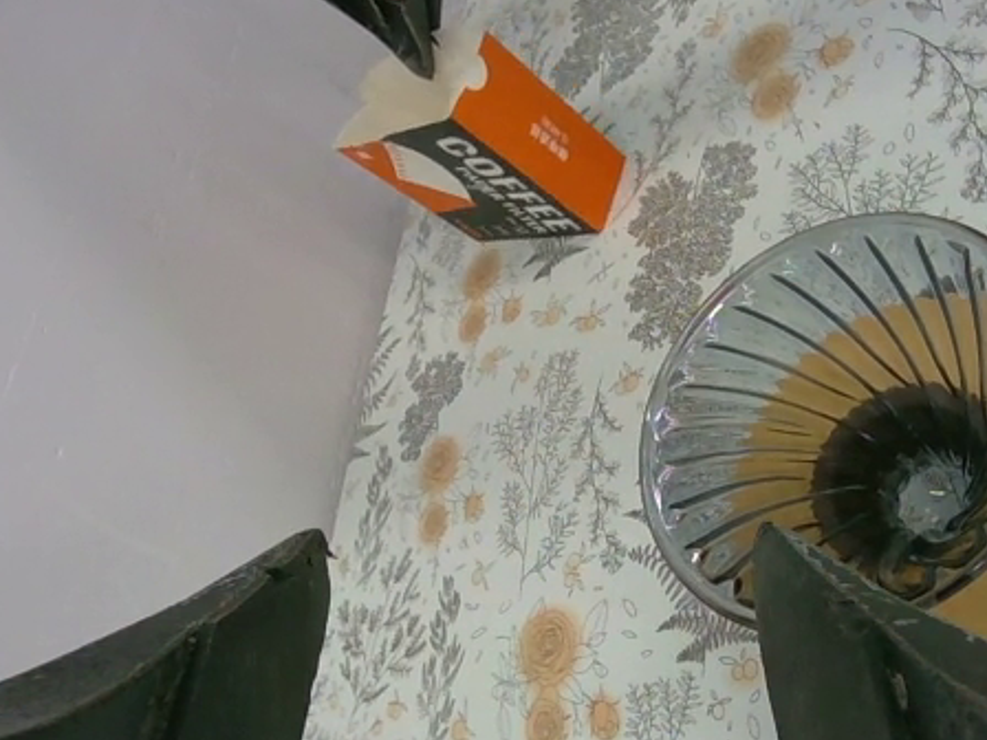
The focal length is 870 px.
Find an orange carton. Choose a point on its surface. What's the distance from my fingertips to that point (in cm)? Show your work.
Where the fingertips would meet: pixel (538, 557), depth ≈ 14.9 cm
Orange carton: pixel (481, 142), depth ≈ 48.8 cm
Forward = object depth - fingertip depth = 48.8 - 14.9 = 33.9 cm
Right of the fingertips ≈ -3.7 cm
Down from the fingertips ≈ -19.0 cm
Distance = √(forward² + right² + down²) = √(33.9² + (-3.7)² + (-19.0)²) = 39.0 cm
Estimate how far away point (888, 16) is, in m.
0.452
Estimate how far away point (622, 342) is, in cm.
50.7
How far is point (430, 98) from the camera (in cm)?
49.4
